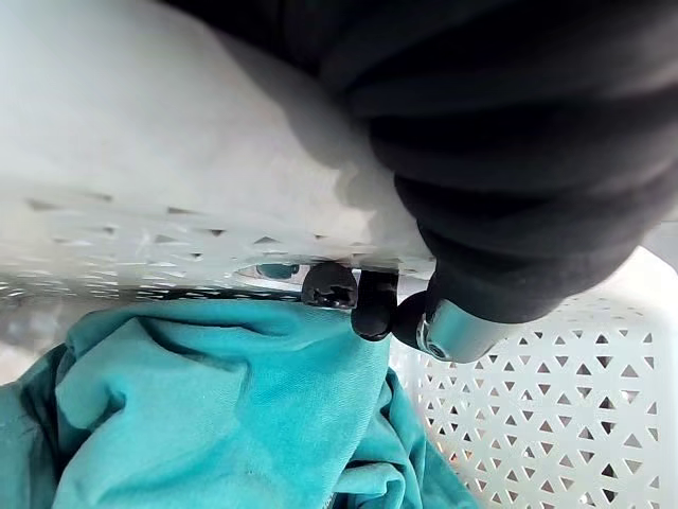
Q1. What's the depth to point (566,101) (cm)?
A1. 4.0 centimeters.

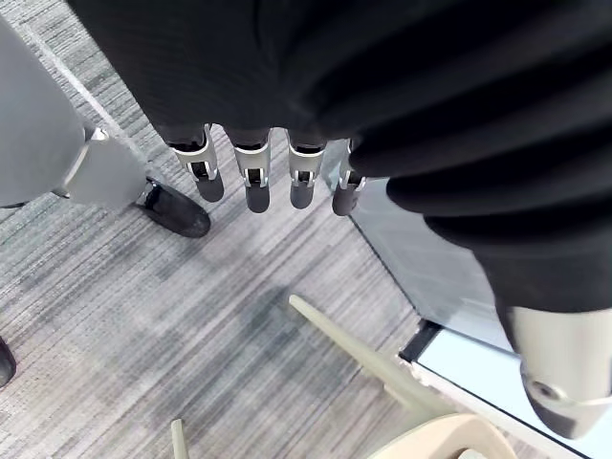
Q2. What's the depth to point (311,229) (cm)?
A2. 64.7 centimeters.

